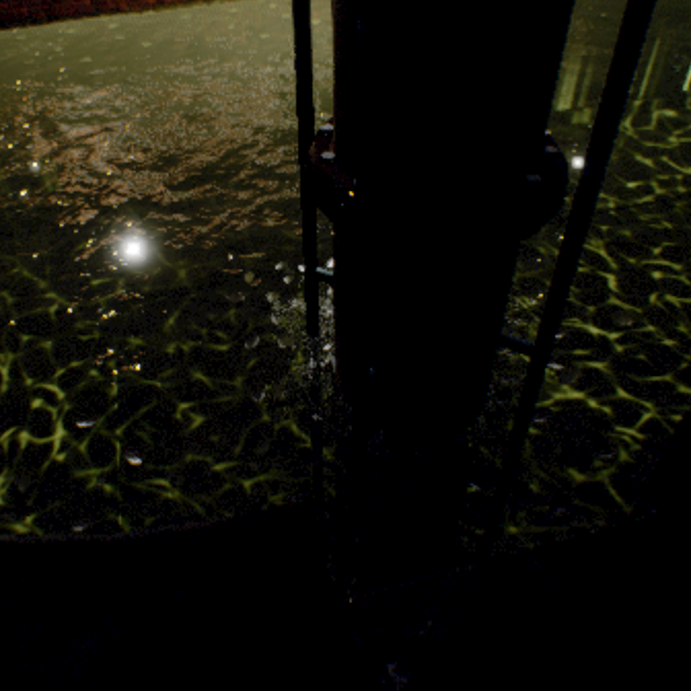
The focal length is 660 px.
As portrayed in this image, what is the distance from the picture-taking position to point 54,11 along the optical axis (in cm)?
932

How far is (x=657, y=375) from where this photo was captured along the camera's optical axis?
10.1m

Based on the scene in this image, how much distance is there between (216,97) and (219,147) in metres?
0.98

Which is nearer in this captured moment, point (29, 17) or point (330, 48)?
point (29, 17)

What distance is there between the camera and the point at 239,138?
11827mm

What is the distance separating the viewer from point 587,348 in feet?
34.4

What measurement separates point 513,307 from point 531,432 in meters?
2.63

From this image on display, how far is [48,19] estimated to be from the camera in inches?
369

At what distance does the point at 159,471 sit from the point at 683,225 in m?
10.1

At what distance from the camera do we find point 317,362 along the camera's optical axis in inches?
196

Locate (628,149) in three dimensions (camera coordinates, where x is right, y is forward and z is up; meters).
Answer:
(5.70, 13.51, 4.06)

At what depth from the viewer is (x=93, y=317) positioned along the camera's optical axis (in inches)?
416

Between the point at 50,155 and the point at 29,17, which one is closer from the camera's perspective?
the point at 29,17

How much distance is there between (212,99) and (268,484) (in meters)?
6.72

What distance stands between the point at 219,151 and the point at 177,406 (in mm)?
5106

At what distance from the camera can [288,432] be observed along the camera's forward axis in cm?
932

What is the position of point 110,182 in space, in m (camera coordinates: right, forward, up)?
(-4.41, 11.66, 3.07)

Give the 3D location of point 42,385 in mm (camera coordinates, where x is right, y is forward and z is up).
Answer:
(-4624, 9769, -579)

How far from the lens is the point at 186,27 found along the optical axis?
33.2 ft

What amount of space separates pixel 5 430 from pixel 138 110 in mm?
5707
